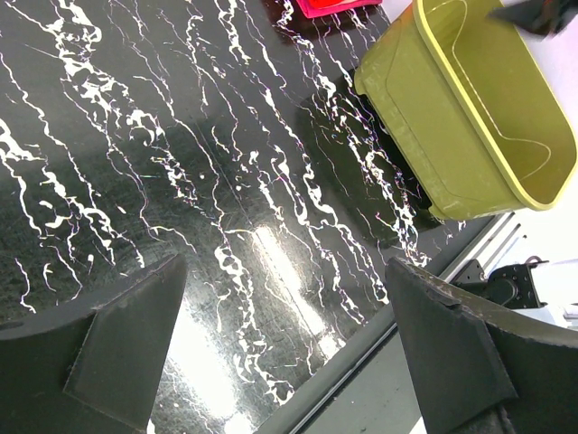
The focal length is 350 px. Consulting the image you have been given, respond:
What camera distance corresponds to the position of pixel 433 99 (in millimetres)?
510

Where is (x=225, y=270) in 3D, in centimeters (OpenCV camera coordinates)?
(-7.8, 6.1, 42.4)

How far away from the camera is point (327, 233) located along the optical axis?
0.514 m

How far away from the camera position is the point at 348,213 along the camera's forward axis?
1.781ft

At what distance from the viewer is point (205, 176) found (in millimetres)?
440

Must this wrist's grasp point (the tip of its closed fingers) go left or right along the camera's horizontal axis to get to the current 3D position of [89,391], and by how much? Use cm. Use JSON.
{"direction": "left", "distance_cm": 4.4}

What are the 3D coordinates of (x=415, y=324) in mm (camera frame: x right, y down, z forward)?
(42, 35, 118)

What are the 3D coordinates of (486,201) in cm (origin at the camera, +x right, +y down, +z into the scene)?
(30.0, -2.9, 53.5)

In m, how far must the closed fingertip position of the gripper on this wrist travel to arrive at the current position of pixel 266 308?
0.305

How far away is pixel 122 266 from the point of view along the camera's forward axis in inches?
14.53

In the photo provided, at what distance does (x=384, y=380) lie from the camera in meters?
0.497

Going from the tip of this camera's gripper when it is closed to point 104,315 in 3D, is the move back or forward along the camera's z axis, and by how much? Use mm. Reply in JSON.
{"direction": "back", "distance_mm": 64}

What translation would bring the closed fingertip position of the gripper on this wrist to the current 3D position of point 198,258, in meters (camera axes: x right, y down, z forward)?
(-0.106, 0.025, 0.262)

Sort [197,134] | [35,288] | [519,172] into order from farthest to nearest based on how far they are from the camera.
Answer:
[519,172] → [197,134] → [35,288]

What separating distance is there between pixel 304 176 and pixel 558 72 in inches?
20.09

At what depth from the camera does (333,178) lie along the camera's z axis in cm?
54.5

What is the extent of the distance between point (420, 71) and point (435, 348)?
49.3cm

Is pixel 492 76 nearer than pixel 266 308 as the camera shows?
No

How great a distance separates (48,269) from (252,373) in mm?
242

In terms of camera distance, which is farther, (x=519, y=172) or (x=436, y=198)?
(x=519, y=172)

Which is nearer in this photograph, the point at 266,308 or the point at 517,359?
the point at 517,359

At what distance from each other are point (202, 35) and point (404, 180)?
399 millimetres

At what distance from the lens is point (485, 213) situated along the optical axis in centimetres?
56.6

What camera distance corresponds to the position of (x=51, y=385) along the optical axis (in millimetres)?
67

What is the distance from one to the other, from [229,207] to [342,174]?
20.0cm

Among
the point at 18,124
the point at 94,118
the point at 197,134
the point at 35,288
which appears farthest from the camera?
the point at 197,134

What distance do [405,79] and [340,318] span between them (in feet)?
1.201
